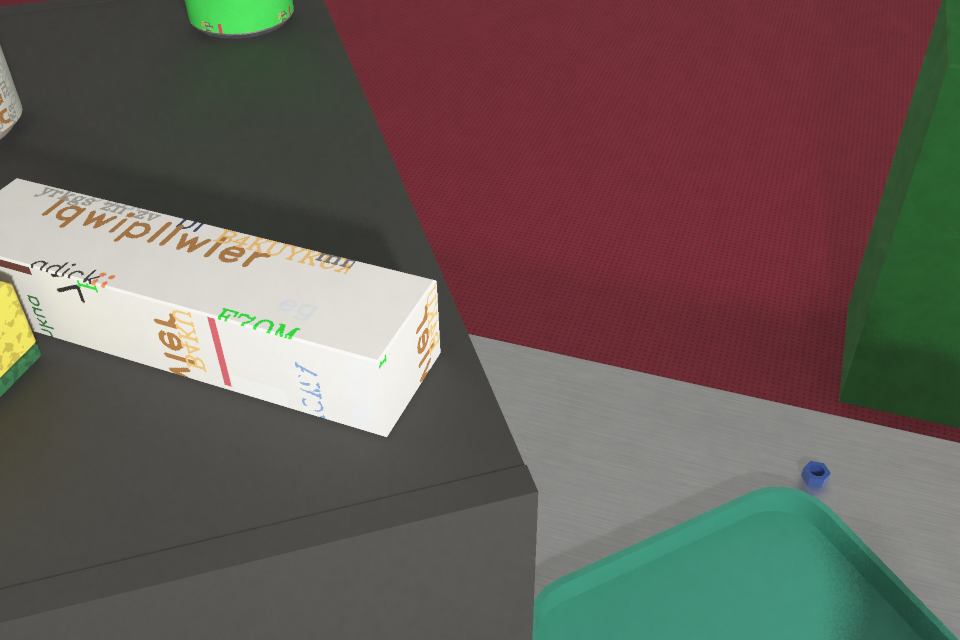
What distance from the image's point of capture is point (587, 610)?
72.2 centimetres

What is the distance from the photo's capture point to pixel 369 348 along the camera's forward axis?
0.328m

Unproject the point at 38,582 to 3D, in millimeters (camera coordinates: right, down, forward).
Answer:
(-138, 82, 303)

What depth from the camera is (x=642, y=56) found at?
3.206 meters

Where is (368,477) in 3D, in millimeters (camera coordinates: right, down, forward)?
(-38, 54, 334)

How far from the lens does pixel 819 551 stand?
2.490 ft

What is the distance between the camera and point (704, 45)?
3262 mm

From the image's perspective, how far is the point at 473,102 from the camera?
2983mm

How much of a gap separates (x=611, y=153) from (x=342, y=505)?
2515mm

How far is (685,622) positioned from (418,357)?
447mm

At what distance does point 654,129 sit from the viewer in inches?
111.99

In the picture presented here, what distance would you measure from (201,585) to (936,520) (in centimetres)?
66.5

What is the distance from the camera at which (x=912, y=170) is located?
5.418 ft

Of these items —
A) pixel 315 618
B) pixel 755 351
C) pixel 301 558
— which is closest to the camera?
pixel 301 558

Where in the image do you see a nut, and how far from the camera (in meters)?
[818,470], 0.819 meters

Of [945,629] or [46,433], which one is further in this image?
[945,629]

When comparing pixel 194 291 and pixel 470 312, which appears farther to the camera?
pixel 470 312

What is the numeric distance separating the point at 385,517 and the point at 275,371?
2.71 inches
